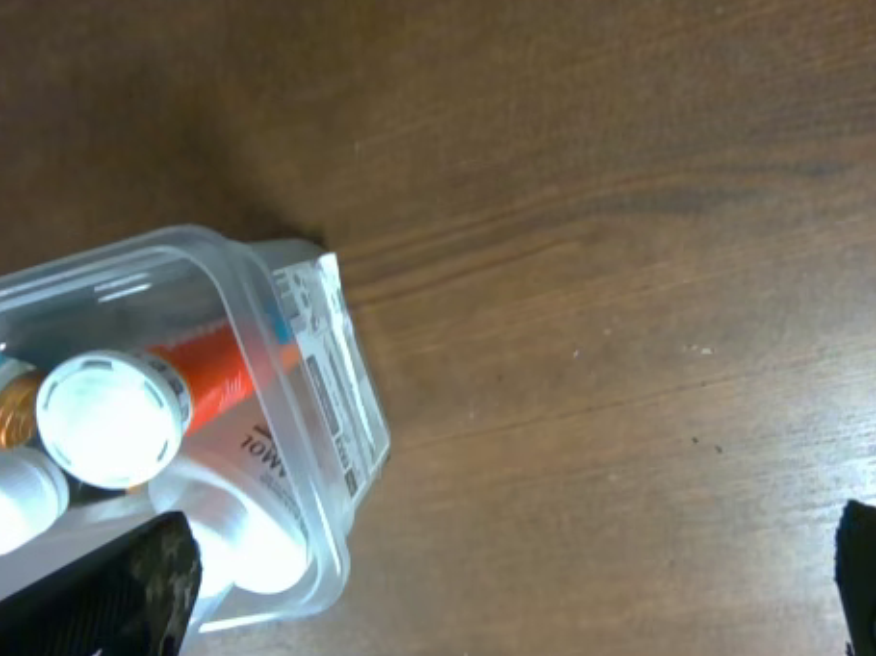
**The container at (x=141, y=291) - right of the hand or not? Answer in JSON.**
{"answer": false}

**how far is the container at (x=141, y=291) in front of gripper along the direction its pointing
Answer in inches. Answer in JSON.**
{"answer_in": 8.0}

